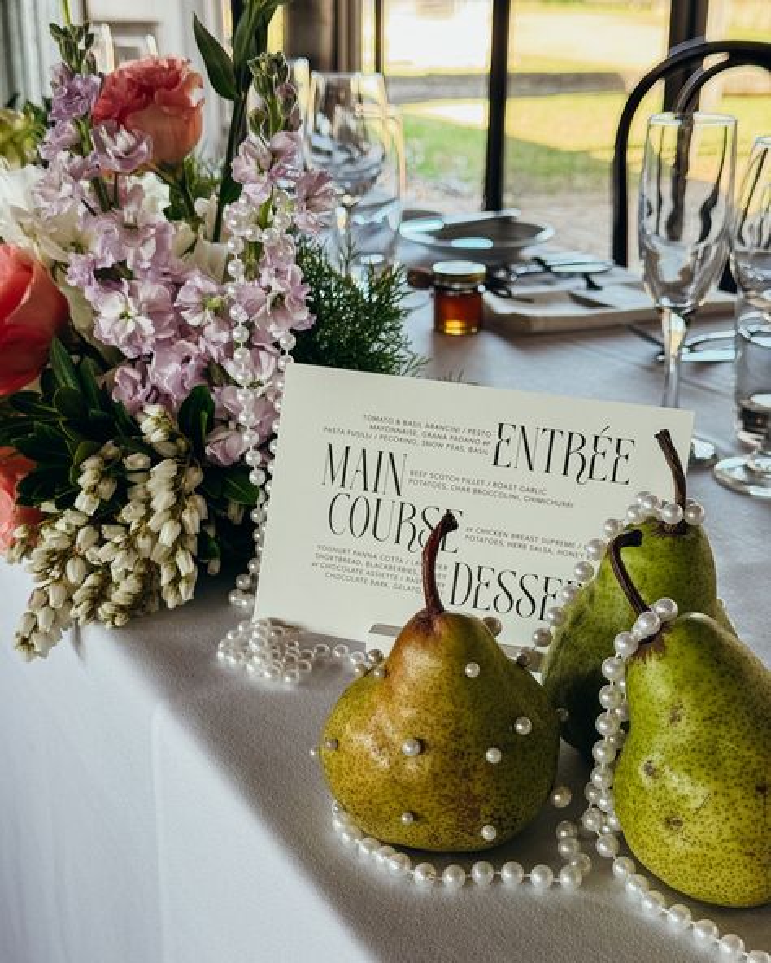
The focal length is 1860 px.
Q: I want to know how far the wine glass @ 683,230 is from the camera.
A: 1023 mm or so.
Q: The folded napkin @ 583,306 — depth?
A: It's roughly 1384 mm from the lens.
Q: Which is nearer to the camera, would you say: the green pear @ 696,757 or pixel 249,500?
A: The green pear @ 696,757 sits closer.
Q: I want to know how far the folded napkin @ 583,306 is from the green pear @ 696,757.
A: It comes to 786 mm.
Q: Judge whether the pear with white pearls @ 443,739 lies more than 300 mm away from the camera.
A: Yes.
